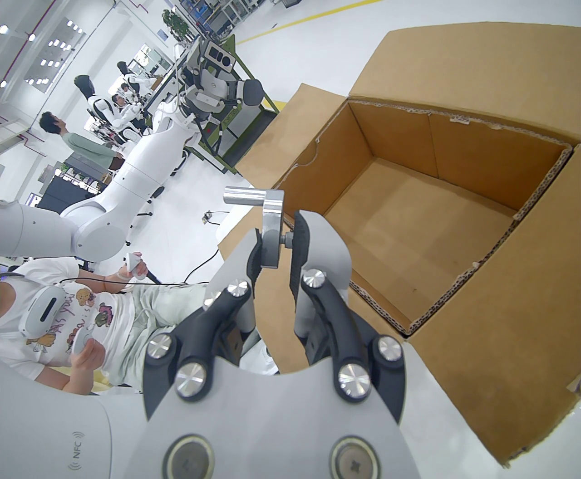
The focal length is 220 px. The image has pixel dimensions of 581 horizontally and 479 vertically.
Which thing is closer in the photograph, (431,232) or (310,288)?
(310,288)

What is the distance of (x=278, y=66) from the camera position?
262.9cm

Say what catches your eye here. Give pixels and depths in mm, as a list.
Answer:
- box (408, 218): 375 mm
- small silver metal bracket (272, 213): 123 mm

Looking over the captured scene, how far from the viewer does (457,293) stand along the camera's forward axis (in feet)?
0.58

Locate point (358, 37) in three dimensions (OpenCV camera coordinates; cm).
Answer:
(72.1, -177.9, 183.8)

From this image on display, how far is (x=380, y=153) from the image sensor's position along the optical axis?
17.07 inches

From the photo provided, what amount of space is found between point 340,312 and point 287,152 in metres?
0.37

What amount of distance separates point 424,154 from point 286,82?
2495 mm

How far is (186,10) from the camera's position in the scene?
452.5 centimetres

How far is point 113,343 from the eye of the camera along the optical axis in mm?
723

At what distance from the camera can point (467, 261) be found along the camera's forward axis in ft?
0.97

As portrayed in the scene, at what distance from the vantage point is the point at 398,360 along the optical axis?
0.07 metres

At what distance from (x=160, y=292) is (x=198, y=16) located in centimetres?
660.0

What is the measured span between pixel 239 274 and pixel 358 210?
39.7 centimetres

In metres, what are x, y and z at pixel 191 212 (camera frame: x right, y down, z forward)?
(-0.964, -0.208, 2.342)

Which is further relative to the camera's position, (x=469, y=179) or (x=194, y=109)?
(x=194, y=109)

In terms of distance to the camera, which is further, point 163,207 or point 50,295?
point 163,207

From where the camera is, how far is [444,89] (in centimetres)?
24.8
